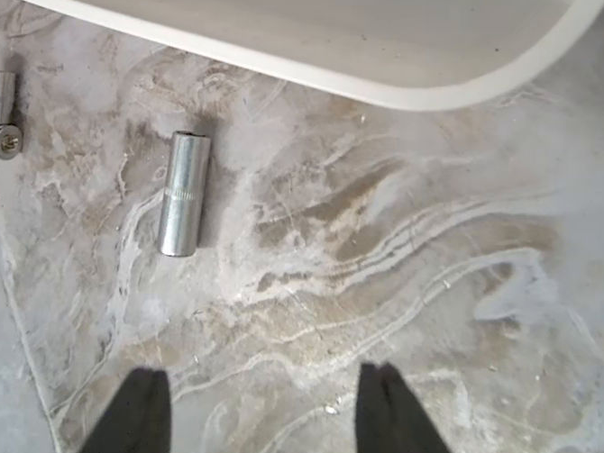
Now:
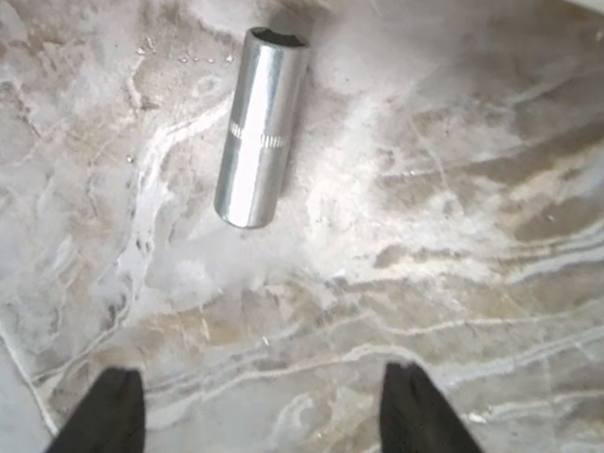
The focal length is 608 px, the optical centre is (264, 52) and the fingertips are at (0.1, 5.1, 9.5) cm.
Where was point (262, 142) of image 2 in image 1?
[182, 196]
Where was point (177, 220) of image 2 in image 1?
[143, 269]
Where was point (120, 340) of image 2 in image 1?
[106, 370]
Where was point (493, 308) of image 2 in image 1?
[330, 315]
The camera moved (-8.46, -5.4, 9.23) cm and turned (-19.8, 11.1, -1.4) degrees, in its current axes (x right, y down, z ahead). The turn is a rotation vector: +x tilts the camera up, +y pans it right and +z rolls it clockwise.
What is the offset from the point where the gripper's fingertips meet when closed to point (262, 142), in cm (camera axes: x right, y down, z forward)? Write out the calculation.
Same point in image 1: (182, 196)
Lens distortion: small
With the camera's turn undone = (182, 196) rotated by (19.8, -11.1, 1.4) degrees = (58, -20)
Parallax in x = 58 − 262 = -204 px
Pixels from centre = 58 − 264 = -206 px
Depth = (focal length × move right − pixels from centre × move ahead) ÷ parallax = (608 × (-8.46) − (-206) × 9.23) ÷ (-204) = (-5143.68 − (-1901.38)) ÷ (-204) = -3242.3 ÷ (-204) = 15.9 cm
Right of the camera ≈ 0.0 cm
Down from the camera ≈ 2.2 cm
From the fingertips = (right, down, depth) − fingertips = (0.0, 2.2, 15.9) − (0.1, 5.1, 9.5) = (-0.1, -2.9, 6.4) cm
Would closing now pinch that exact spot? no
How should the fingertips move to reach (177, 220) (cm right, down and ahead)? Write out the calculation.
Same point in image 1: (143, 269)
Lens distortion: small
With the camera's turn undone = (143, 269) rotated by (19.8, -11.1, 1.4) degrees = (22, 51)
Parallax in y = 51 − 220 = -169 px
Pixels from centre = 51 − 52 = -1 px
Depth = (focal length × move down − pixels from centre × move ahead) ÷ parallax = (608 × (-5.4) − (-1) × 9.23) ÷ (-169) = (-3283.2 − (-9.23)) ÷ (-169) = -3273.97 ÷ (-169) = 19.4 cm
Right of the camera ≈ -2.8 cm
Down from the camera ≈ 5.0 cm
From the fingertips = (right, down, depth) − fingertips = (-2.8, 5.0, 19.4) − (0.1, 5.1, 9.5) = (-2.9, -0.1, 9.9) cm
Would closing now pinch that exact spot? no
